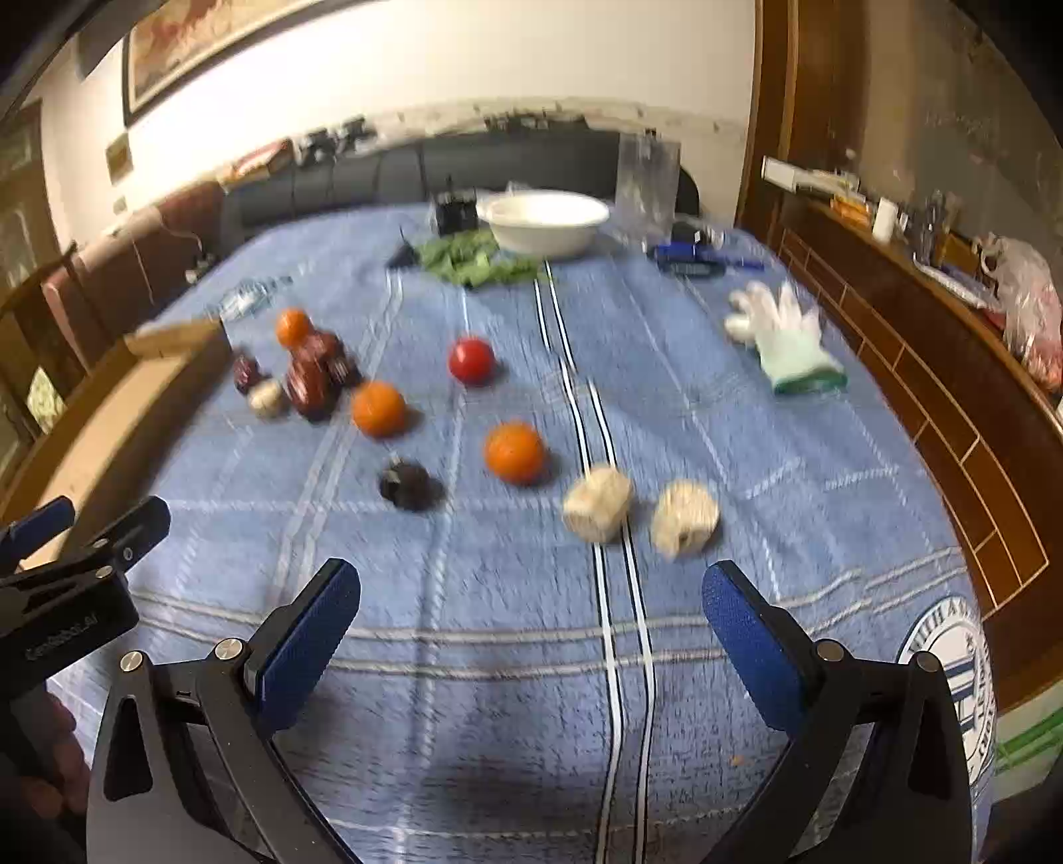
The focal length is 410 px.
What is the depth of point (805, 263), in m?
0.685
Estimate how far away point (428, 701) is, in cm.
13.0
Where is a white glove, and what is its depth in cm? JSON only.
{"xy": [795, 364], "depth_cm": 24.9}
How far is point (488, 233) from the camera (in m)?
0.445
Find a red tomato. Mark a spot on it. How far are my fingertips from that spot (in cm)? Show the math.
Where the fingertips would meet: at (531, 556), depth ≈ 12.9 cm
Red tomato: at (470, 361), depth ≈ 24.9 cm
Forward = object depth - fingertip depth = 24.9 - 12.9 = 12.0 cm
Right of the fingertips ≈ -3.6 cm
Down from the fingertips ≈ -8.8 cm
Distance = √(forward² + right² + down²) = √(12.0² + (-3.6)² + (-8.8)²) = 15.3 cm
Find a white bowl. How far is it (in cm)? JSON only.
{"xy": [555, 235], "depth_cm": 37.0}
